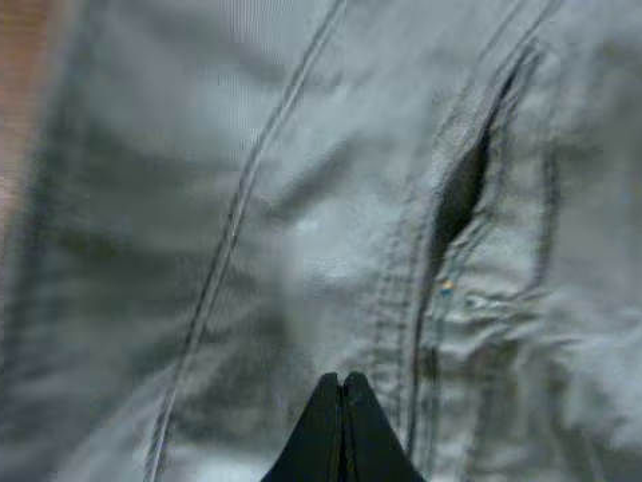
Okay, the spot at pixel (224, 50) versus the pocket slit @ (462, 201): which one's closer to the camera? Use a full sentence. -> When the spot at pixel (224, 50) and the pocket slit @ (462, 201) are compared by distance to the camera, the closer is the spot at pixel (224, 50).
Okay, the spot at pixel (50, 320) versus the spot at pixel (213, 38): which one's closer to the camera? Use a full sentence. -> When the spot at pixel (50, 320) and the spot at pixel (213, 38) are compared by distance to the camera, the closer is the spot at pixel (213, 38).
Okay, the spot at pixel (3, 189) versus the spot at pixel (75, 437): which one's closer to the camera? Use a full sentence. -> When the spot at pixel (3, 189) and the spot at pixel (75, 437) are compared by distance to the camera, the closer is the spot at pixel (3, 189).
How far does the camera sit from the spot at pixel (19, 230)? Answer in inches. Use a full sentence. -> The spot at pixel (19, 230) has a depth from the camera of 5.0 inches.
